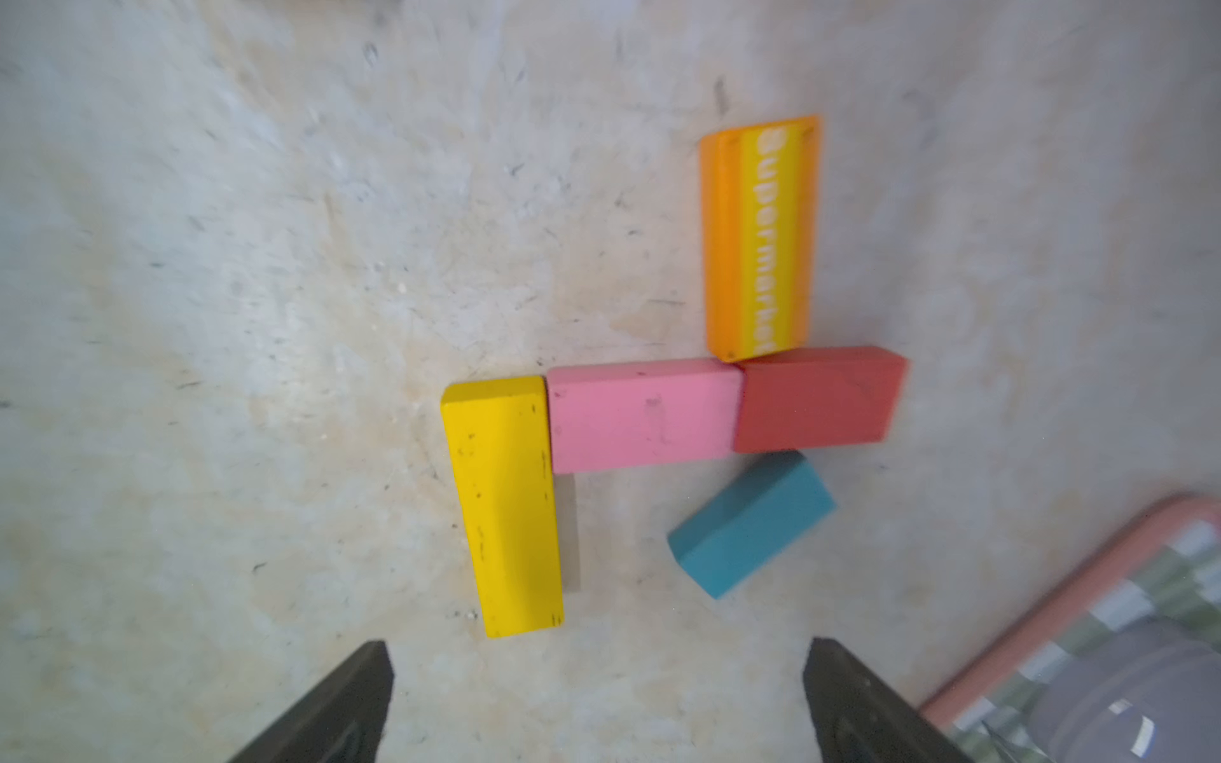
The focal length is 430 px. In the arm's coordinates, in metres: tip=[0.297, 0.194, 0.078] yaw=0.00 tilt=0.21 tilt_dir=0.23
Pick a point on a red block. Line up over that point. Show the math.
Red block: at (819, 400)
Going straight down, the gripper lands at: (570, 477)
Gap right in the image ≈ 0.079 m
Gap up in the image ≈ 0.029 m
Image right, in the arm's axes = (cos(yaw), sin(yaw)) = (cos(0.00), sin(0.00)) = (1.000, 0.000)
Image up, in the arm's axes = (-sin(yaw), cos(yaw)) = (0.000, 1.000)
Move = gap right · image right + gap up · image up = 0.079 · (1.000, 0.000) + 0.029 · (0.000, 1.000) = (0.079, 0.029) m
Goal = tip + move = (0.297, 0.194) + (0.079, 0.029) = (0.376, 0.223) m
Distance to move = √(0.079² + 0.029²) = 0.084 m
Already lined up (within 0.02 m)? 0.084 ≥ 0.02, so no
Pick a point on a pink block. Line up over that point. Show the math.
Pink block: at (643, 415)
Going straight down, the gripper lands at: (570, 477)
Gap right in the image ≈ 0.020 m
Gap up in the image ≈ 0.028 m
Image right, in the arm's axes = (cos(yaw), sin(yaw)) = (cos(0.00), sin(0.00)) = (1.000, 0.000)
Image up, in the arm's axes = (-sin(yaw), cos(yaw)) = (0.000, 1.000)
Move = gap right · image right + gap up · image up = 0.020 · (1.000, 0.000) + 0.028 · (0.000, 1.000) = (0.020, 0.028) m
Goal = tip + move = (0.297, 0.194) + (0.020, 0.028) = (0.317, 0.222) m
Distance to move = √(0.020² + 0.028²) = 0.034 m
Already lined up (within 0.02 m)? 0.034 ≥ 0.02, so no
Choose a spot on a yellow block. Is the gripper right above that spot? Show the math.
Yellow block: at (507, 506)
Going straight down, the gripper lands at: (570, 477)
Gap right in the image ≈ -0.022 m
Gap up in the image ≈ 0.001 m
Image right, in the arm's axes = (cos(yaw), sin(yaw)) = (cos(0.00), sin(0.00)) = (1.000, 0.000)
Image up, in the arm's axes = (-sin(yaw), cos(yaw)) = (0.000, 1.000)
Move = gap right · image right + gap up · image up = -0.022 · (1.000, 0.000) + 0.001 · (0.000, 1.000) = (-0.022, 0.001) m
Goal = tip + move = (0.297, 0.194) + (-0.022, 0.001) = (0.275, 0.195) m
Distance to move = √((-0.022)² + 0.001²) = 0.022 m
Lined up (within 0.02 m)? 0.022 ≥ 0.02, so no
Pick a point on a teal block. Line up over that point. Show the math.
Teal block: at (751, 522)
Going straight down, the gripper lands at: (570, 477)
Gap right in the image ≈ 0.063 m
Gap up in the image ≈ -0.016 m
Image right, in the arm's axes = (cos(yaw), sin(yaw)) = (cos(0.00), sin(0.00)) = (1.000, 0.000)
Image up, in the arm's axes = (-sin(yaw), cos(yaw)) = (0.000, 1.000)
Move = gap right · image right + gap up · image up = 0.063 · (1.000, 0.000) + (-0.016) · (0.000, 1.000) = (0.063, -0.016) m
Goal = tip + move = (0.297, 0.194) + (0.063, -0.016) = (0.360, 0.178) m
Distance to move = √(0.063² + (-0.016)²) = 0.065 m
Already lined up (within 0.02 m)? 0.065 ≥ 0.02, so no
